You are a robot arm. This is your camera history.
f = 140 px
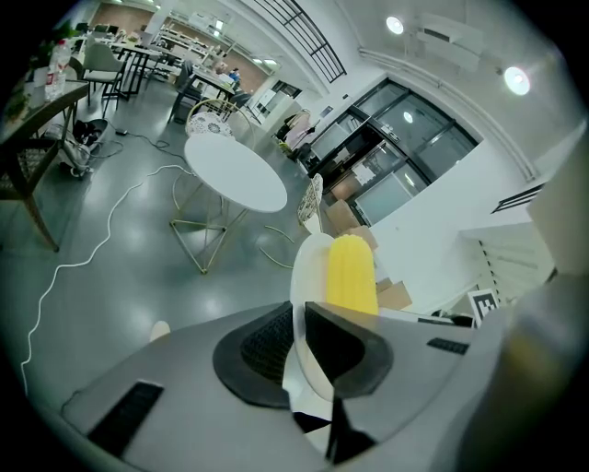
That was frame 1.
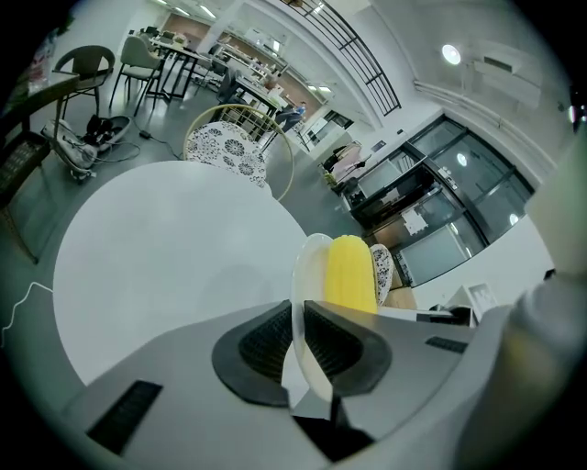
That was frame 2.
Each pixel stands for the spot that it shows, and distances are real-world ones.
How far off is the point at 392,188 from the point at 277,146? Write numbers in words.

Three thousand one hundred twelve millimetres.

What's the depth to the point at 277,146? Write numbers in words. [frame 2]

Two thousand seven hundred thirty-five millimetres.

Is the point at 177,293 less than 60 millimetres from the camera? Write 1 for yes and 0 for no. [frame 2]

0

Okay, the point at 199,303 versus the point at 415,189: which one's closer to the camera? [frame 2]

The point at 199,303.

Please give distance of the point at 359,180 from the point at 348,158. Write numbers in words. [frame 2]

Seven hundred eighty-one millimetres.

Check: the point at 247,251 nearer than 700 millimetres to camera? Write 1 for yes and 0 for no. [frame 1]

0

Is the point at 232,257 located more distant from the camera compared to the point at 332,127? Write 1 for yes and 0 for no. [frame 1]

0

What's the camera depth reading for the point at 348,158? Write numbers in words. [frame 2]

Three thousand five hundred fifteen millimetres.

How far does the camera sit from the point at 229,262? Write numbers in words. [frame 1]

Nine hundred forty-two millimetres.

